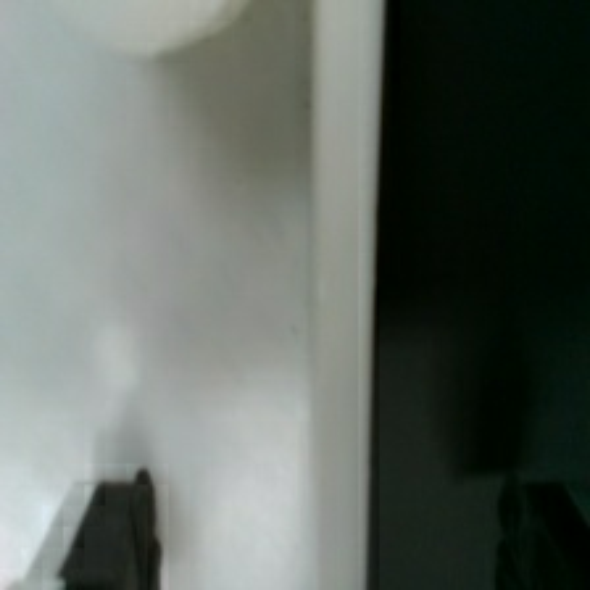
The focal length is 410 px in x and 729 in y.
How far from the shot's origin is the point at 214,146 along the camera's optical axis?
0.073 metres

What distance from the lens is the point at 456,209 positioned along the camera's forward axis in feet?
0.231

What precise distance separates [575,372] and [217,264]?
0.243 ft

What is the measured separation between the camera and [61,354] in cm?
7.9

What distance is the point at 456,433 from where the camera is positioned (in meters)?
0.079

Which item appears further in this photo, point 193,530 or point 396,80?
point 193,530

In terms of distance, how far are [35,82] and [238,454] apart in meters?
0.052

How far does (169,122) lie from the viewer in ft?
0.237

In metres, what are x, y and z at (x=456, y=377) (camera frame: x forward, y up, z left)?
(0.077, -0.009, -0.029)

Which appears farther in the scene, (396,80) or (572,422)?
(572,422)

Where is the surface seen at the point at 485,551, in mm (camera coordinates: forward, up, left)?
(84, -30, -38)

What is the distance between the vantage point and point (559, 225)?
0.243ft

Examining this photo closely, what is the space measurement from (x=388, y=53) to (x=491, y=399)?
4.1 centimetres

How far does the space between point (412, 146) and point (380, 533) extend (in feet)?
0.139

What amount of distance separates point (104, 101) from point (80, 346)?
0.027m

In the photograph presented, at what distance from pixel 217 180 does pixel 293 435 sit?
0.033 meters

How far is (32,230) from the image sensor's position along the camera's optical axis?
2.94 inches

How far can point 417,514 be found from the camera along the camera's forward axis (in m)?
0.082

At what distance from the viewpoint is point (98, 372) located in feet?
0.254

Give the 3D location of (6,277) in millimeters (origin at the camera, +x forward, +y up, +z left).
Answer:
(76, 1, 53)
